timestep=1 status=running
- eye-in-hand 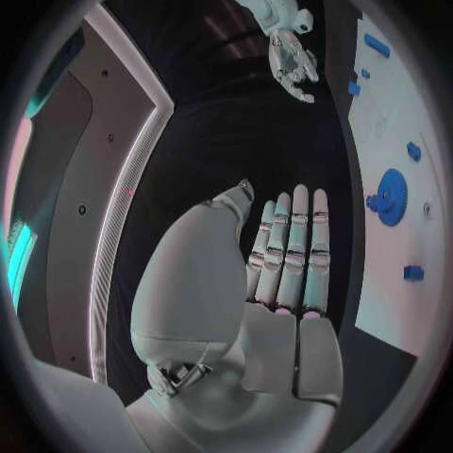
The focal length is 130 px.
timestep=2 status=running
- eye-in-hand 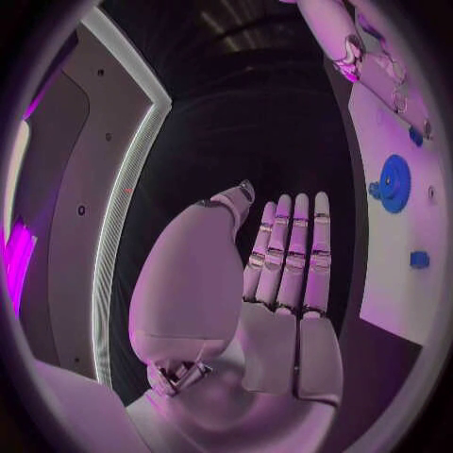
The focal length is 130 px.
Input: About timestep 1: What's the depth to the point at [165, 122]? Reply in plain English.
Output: Looking through the camera, the point at [165, 122] is about 55.2 in away.
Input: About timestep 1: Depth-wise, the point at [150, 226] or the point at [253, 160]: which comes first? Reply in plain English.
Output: Of the point at [150, 226] and the point at [253, 160], the shallower in depth is the point at [253, 160].
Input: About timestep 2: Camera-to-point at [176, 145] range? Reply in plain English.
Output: The point at [176, 145] sits 41.7 in from the camera.
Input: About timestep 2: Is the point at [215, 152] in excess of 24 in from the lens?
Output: Yes
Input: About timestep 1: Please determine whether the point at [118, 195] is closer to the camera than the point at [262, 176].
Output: No
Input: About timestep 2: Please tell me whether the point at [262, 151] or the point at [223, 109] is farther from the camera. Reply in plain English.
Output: Seen from the camera, of the point at [262, 151] and the point at [223, 109] the further one is the point at [223, 109].
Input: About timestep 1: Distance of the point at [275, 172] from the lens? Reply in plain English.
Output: From the lens, the point at [275, 172] is about 26.1 in away.
